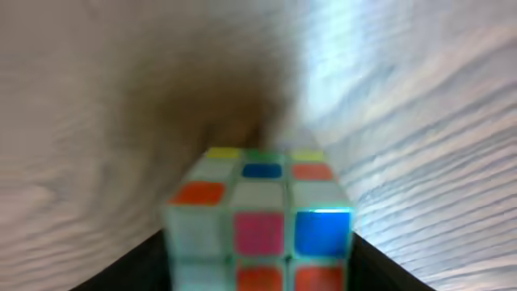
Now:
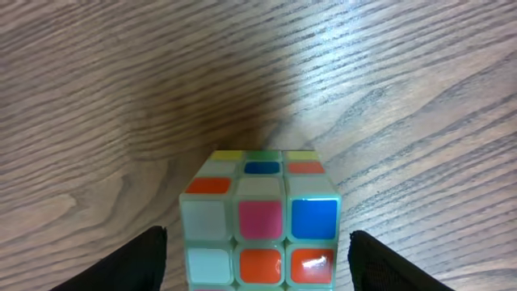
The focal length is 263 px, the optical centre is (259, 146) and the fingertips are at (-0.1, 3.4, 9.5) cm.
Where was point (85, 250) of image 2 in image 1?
[64, 246]
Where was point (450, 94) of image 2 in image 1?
[469, 72]
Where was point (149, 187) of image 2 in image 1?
[132, 175]
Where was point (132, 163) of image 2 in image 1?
[111, 151]
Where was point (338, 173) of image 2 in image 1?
[342, 160]
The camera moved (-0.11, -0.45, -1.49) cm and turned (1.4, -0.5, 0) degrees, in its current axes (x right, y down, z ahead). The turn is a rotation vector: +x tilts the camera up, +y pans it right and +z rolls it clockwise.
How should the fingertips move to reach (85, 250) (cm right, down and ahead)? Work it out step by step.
In image 1: (64, 246)
Lens distortion: small
With the camera's turn undone = (64, 246) rotated by (-1.4, 0.5, 0) degrees = (66, 253)
Parallax in x = 66 − 85 = -19 px
Pixels from centre = 66 − 259 = -193 px
Depth = (focal length × move right − pixels from centre × move ahead) ÷ parallax = (263 × (-0.11) − (-193) × (-1.49)) ÷ (-19) = (-28.93 − 287.57) ÷ (-19) = -316.5 ÷ (-19) = 16.7 cm
Right of the camera ≈ -11.2 cm
Down from the camera ≈ 6.7 cm
From the fingertips = (right, down, depth) − fingertips = (-11.2, 6.7, 16.7) − (-0.1, 3.4, 9.5) = (-11.1, 3.3, 7.2) cm
Between the fingers? no
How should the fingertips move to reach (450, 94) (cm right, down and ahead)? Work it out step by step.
In image 1: (469, 72)
Lens distortion: small
With the camera's turn undone = (469, 72) rotated by (-1.4, 0.5, 0) degrees = (471, 78)
Parallax in x = 471 − 450 = 21 px
Pixels from centre = 471 − 259 = 212 px
Depth = (focal length × move right − pixels from centre × move ahead) ÷ parallax = (263 × (-0.11) − 212 × (-1.49)) ÷ 21 = (-28.93 − (-315.88)) ÷ 21 = 286.95 ÷ 21 = 13.7 cm
Right of the camera ≈ 10.1 cm
Down from the camera ≈ -2.7 cm
From the fingertips = (right, down, depth) − fingertips = (10.1, -2.7, 13.7) − (-0.1, 3.4, 9.5) = (10.2, -6.1, 4.2) cm
Between the fingers? no
